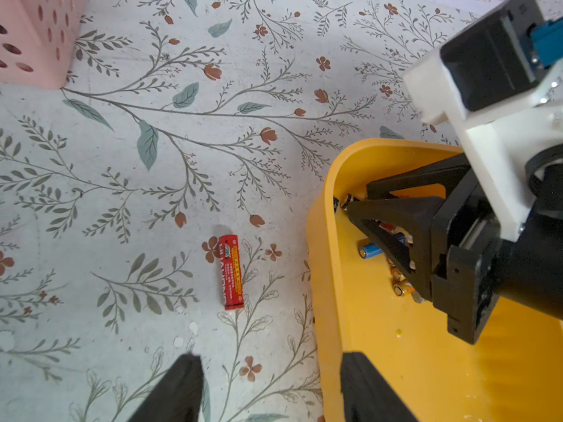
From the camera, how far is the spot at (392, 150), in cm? I'd estimate 19 cm.
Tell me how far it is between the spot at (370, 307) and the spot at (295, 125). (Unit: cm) They're about 16 cm apart.
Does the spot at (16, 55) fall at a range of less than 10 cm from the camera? no
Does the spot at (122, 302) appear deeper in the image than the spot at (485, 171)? yes
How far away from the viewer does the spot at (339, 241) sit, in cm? 23 cm, roughly.
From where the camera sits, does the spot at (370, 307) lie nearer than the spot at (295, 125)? yes
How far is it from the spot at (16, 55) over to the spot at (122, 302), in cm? Around 16 cm.
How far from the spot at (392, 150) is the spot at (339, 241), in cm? Best guess: 8 cm.
